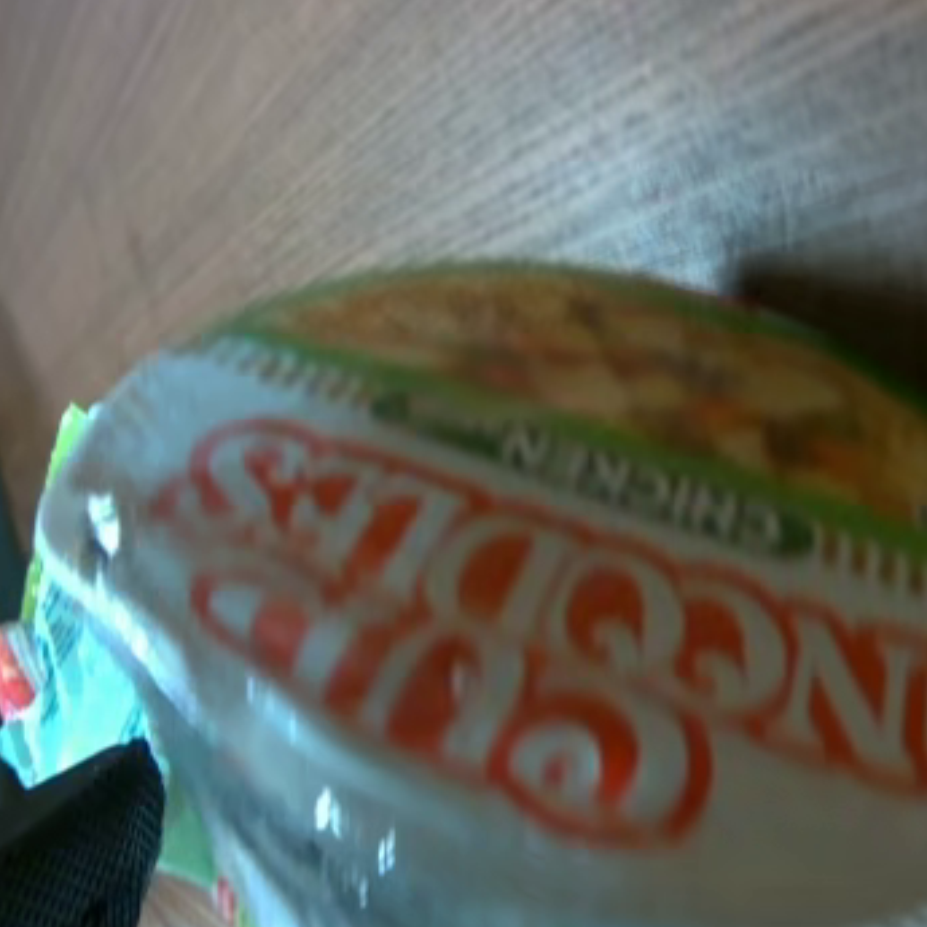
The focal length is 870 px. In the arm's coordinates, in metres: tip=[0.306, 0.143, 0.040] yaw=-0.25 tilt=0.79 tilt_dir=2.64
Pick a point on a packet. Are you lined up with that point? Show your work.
Packet: pixel (597, 616)
Spot straight below the gripper: (824, 642)
Gap right in the image ≈ 0.013 m, after correcting for the viewing angle (in raw pixels, the point is left of the landing spot)
Gap up in the image ≈ 0.028 m
Image right, in the arm's axes = (cos(yaw), sin(yaw)) = (cos(-0.25), sin(-0.25)) = (0.969, -0.247)
Image up, in the arm's axes = (-sin(yaw), cos(yaw)) = (0.247, 0.969)
Move = gap right · image right + gap up · image up = 0.013 · (0.969, -0.247) + 0.028 · (0.247, 0.969) = (0.020, 0.024) m
Goal = tip + move = (0.306, 0.143) + (0.020, 0.024) = (0.326, 0.167) m
Length of the move = √(0.020² + 0.024²) = 0.031 m
Lined up (within 0.02 m)? 0.031 ≥ 0.02, so no
